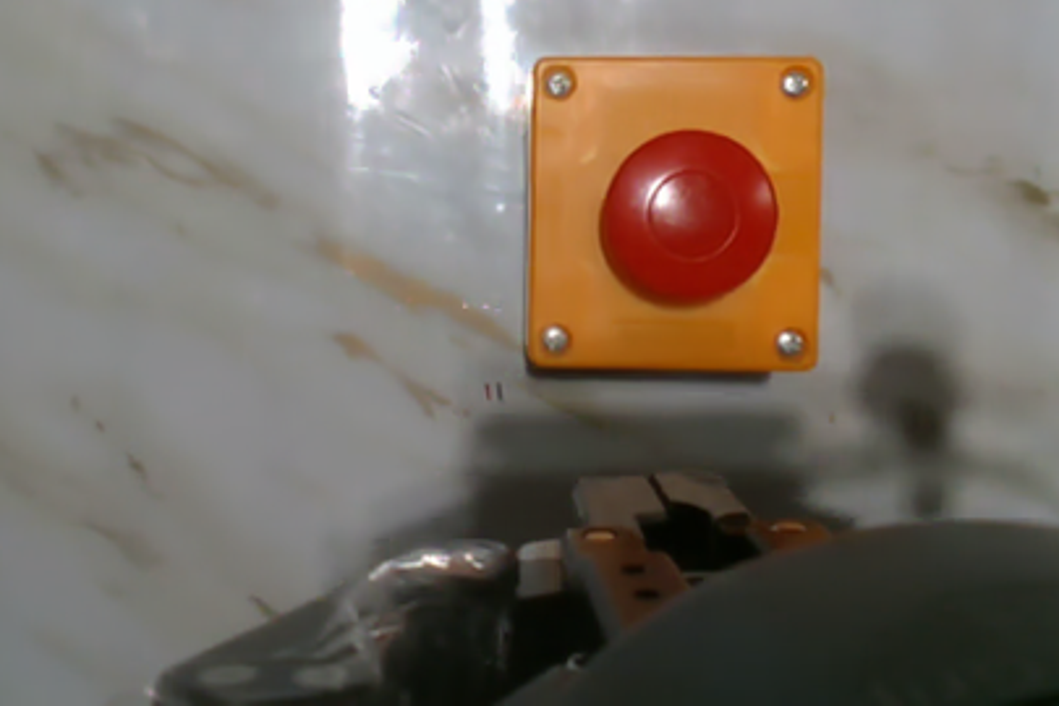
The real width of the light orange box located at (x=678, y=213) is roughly 7.2 centimeters.
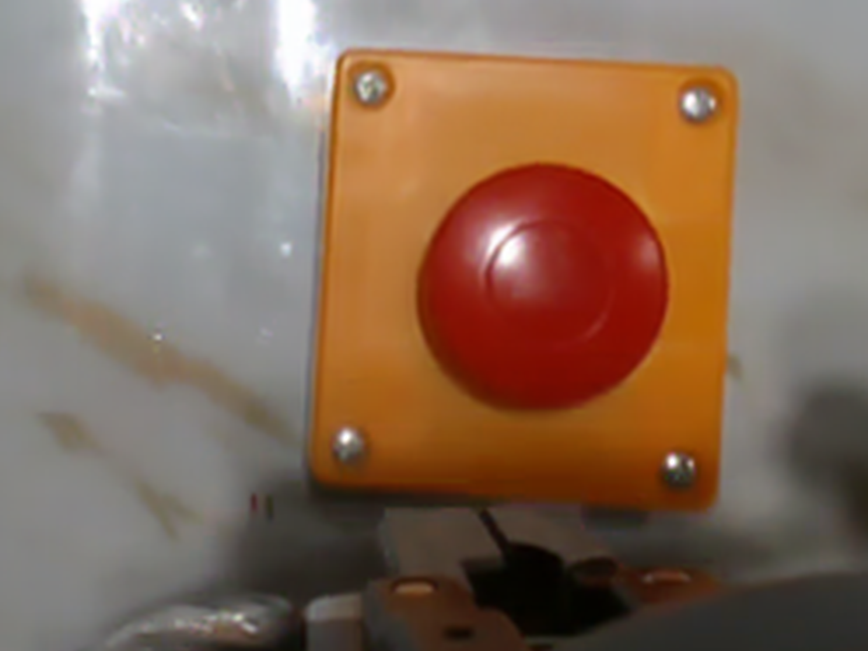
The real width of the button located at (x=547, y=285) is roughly 4.1 centimeters.
